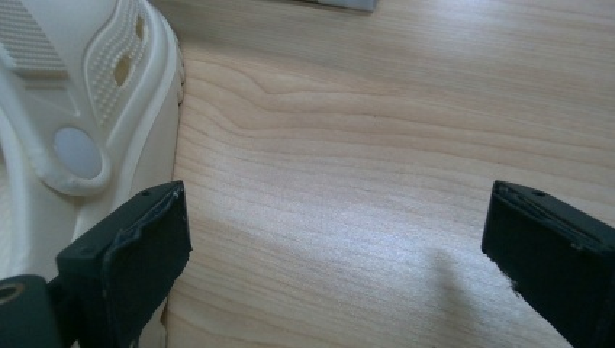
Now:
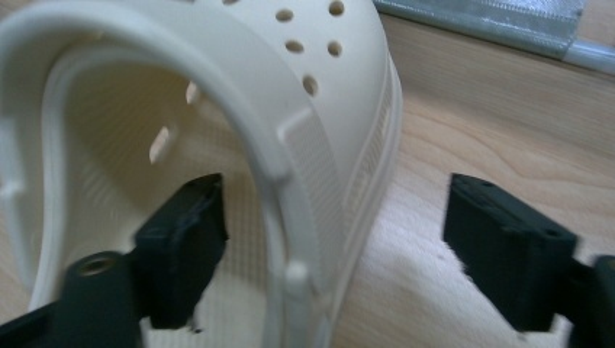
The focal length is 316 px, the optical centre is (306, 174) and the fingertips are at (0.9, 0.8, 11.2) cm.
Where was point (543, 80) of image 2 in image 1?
[303, 20]
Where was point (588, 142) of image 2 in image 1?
[327, 60]
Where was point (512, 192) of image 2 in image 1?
[258, 106]
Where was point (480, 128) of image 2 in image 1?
[244, 62]
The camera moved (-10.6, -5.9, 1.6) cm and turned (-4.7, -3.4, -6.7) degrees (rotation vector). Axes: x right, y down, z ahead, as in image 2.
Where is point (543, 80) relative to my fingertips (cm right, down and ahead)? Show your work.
Same point in image 1: (303, 20)
Lens distortion: small
Corrected for the turn = (303, 20) rotated by (4.7, 3.4, 6.7) degrees = (342, -12)
Disparity in x = 342 - 543 = -201 px
Pixels from centre = 342 - 306 = 36 px
Depth = (focal length * move right - pixels from centre * move ahead) / disparity = (316 * (-10.6) - 36 * 1.6) / (-201) = (-3349.6 - 57.6) / (-201) = -3407.2 / (-201) = 17.0 cm
Right of the camera ≈ 12.9 cm
Down from the camera ≈ -5.1 cm
Offset = (right, down, depth) - fingertips = (12.9, -5.1, 17.0) - (0.9, 0.8, 11.2) = (12.0, -5.9, 5.8) cm
Would closing now pinch that exact spot? no
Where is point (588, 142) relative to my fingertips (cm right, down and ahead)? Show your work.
Same point in image 1: (327, 60)
Lens distortion: small
Corrected for the turn = (327, 60) rotated by (4.7, 3.4, 6.7) degrees = (362, 33)
Disparity in x = 362 - 588 = -226 px
Pixels from centre = 362 - 306 = 56 px
Depth = (focal length * move right - pixels from centre * move ahead) / disparity = (316 * (-10.6) - 56 * 1.6) / (-226) = (-3349.6 - 89.6) / (-226) = -3439.2 / (-226) = 15.2 cm
Right of the camera = (x - centre x) * depth / focal length = (588 - 306) * 15.2 / 316 = 13.6 cm
Down from the camera = (y - centre y) * depth / focal length = (142 - 174) * 15.2 / 316 = -1.5 cm
Offset = (right, down, depth) - fingertips = (13.6, -1.5, 15.2) - (0.9, 0.8, 11.2) = (12.7, -2.3, 4.0) cm
Would closing now pinch that exact spot? no
